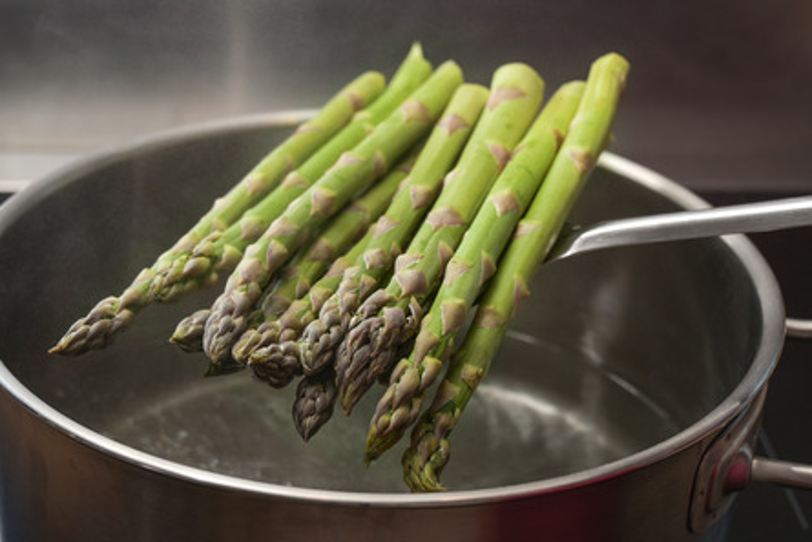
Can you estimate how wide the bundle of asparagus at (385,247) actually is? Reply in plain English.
Best guess: 9.3 cm.

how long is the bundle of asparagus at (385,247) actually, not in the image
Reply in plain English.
Best guess, 19.0 cm.

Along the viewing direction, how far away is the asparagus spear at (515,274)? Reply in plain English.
It's roughly 64.1 cm from the lens.

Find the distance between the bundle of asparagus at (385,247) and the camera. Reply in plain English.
Somewhere near 65.4 cm.

